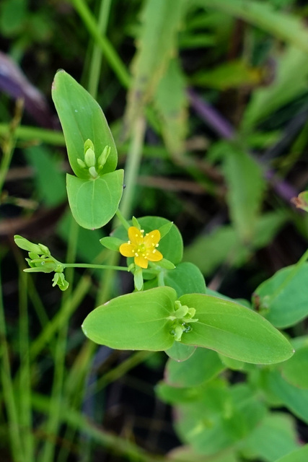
| distance from camera to the yellow flower at column 142, row 247 (millimeters) | 118 |
| distance camera to the green leaf at column 234, row 331 (millimeters) | 116 |
| the leaf pair at column 78, row 133 camera depth (millimeters) | 118 |
| farther object (the point at column 117, row 323 | the point at column 177, row 2) | point at column 177, row 2 |
